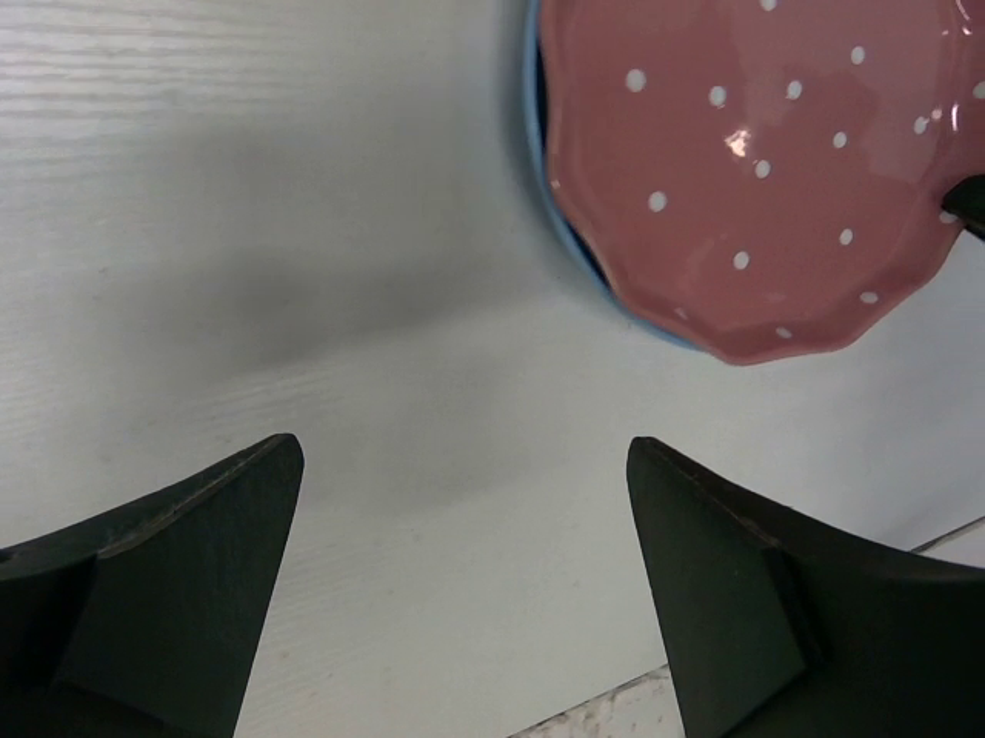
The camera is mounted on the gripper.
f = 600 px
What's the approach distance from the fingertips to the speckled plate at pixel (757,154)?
11.9 cm
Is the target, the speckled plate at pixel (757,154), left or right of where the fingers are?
right
